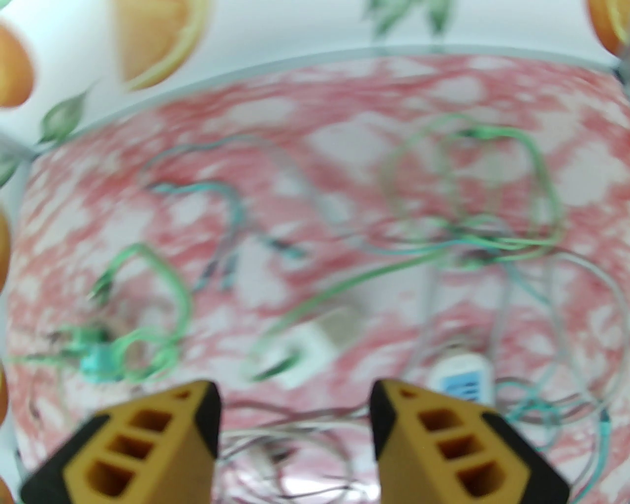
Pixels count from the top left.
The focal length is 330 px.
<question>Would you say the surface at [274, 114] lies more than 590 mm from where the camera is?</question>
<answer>No.</answer>
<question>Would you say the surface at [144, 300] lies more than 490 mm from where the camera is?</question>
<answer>No.</answer>
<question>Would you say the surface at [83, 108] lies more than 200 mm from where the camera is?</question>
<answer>Yes.</answer>
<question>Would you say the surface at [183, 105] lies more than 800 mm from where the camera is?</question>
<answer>No.</answer>
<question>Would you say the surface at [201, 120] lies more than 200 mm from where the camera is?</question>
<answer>Yes.</answer>
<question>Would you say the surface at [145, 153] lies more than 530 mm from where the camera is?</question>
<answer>No.</answer>
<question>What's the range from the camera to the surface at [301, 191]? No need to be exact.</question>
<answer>Estimated at 313 mm.</answer>
